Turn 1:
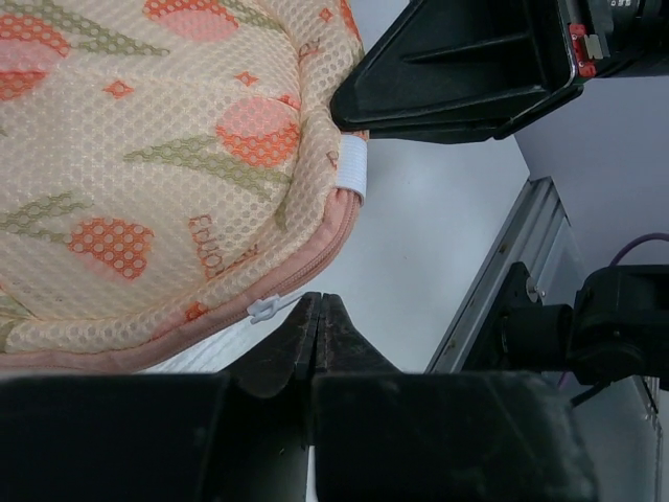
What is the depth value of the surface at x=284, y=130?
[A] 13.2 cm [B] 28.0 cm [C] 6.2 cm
A
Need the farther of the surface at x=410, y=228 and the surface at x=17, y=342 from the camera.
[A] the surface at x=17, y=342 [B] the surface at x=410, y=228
B
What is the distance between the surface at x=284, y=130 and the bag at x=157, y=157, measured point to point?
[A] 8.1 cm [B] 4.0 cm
B
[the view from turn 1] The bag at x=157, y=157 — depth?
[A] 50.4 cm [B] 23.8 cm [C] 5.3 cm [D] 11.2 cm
D
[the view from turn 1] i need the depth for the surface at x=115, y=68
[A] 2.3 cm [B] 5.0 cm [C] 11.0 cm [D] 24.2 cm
C
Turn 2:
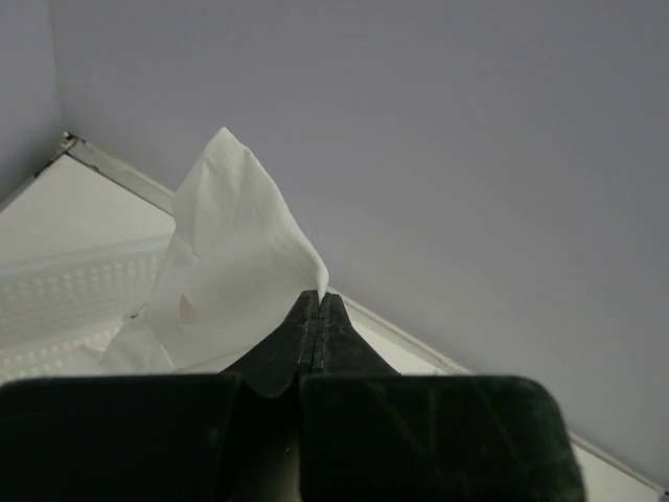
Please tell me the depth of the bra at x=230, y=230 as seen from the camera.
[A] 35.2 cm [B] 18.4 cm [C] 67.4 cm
B
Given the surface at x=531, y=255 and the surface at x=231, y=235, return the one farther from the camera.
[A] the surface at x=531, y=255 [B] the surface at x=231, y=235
A
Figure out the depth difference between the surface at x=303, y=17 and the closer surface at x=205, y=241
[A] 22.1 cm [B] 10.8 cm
B
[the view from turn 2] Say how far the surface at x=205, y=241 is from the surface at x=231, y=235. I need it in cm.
1.5 cm
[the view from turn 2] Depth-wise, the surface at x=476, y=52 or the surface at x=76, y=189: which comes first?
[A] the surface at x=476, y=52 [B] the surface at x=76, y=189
A
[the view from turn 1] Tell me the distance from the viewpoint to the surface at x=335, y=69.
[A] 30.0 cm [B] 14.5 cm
B
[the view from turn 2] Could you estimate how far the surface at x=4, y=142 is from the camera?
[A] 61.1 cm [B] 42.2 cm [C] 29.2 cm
B
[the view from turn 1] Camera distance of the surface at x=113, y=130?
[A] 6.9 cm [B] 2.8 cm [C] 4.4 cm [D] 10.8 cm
D
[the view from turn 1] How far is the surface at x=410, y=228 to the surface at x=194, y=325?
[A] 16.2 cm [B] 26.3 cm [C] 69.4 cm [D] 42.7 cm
B
